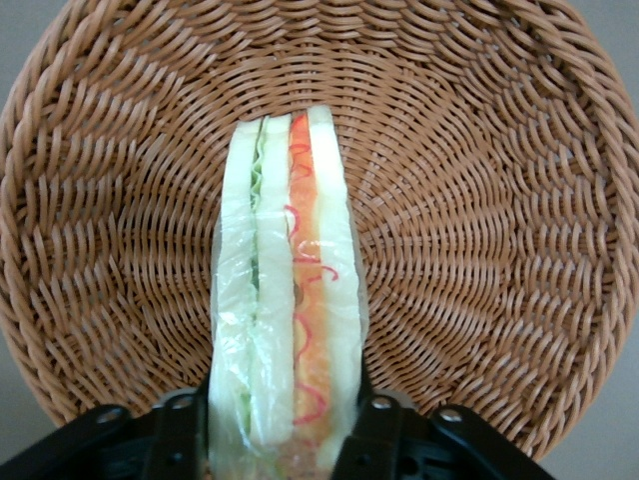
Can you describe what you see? A wrapped sandwich on white bread, with green and orange fillings, is between my black gripper fingers over a round, brown woven basket on a grey surface.
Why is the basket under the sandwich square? The basket is actually round, not square.
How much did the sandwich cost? I can't tell its price.
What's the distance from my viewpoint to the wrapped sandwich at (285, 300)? 131 mm.
